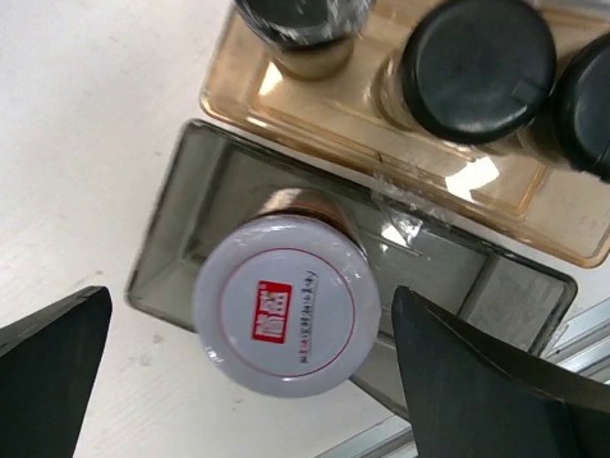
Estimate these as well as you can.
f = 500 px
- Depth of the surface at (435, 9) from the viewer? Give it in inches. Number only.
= 5.3
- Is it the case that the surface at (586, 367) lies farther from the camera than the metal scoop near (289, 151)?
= not in view
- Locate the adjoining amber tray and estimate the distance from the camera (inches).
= (527, 207), 9.6 inches
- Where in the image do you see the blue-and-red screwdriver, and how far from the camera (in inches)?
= not in this picture
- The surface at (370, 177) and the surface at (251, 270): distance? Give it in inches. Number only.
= 5.1
